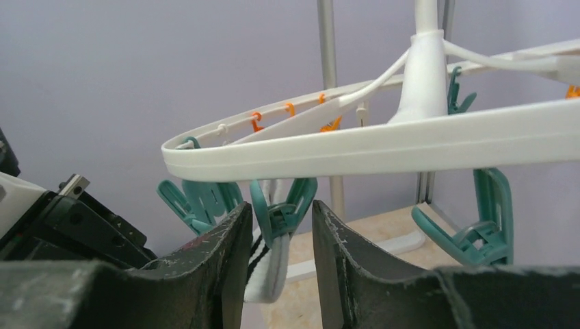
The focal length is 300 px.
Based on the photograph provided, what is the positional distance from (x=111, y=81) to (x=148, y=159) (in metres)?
0.17

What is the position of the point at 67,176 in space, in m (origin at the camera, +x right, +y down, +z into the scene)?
(-0.465, 0.021, 0.610)

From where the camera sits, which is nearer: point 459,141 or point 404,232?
point 459,141

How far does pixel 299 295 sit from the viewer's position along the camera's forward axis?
1.902 ft

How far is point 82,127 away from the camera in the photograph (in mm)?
571

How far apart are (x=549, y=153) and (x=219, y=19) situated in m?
0.55

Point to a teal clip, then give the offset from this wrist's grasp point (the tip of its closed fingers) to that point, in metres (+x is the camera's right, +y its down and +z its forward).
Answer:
(282,205), offset (0.000, -0.001, -0.001)

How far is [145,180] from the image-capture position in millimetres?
646

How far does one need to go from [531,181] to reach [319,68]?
1.390ft

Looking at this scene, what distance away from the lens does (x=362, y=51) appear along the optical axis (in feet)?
1.97

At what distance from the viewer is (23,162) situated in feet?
1.91

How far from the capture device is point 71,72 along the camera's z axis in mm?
524

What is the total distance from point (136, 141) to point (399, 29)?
581mm

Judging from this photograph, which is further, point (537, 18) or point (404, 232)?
point (404, 232)

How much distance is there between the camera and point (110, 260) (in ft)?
0.69

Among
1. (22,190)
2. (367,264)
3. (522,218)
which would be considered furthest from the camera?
(522,218)

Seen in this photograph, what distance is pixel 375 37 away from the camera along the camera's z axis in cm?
59.1

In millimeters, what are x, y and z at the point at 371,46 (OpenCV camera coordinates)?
(165, -244, 598)

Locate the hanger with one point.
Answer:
(410, 147)
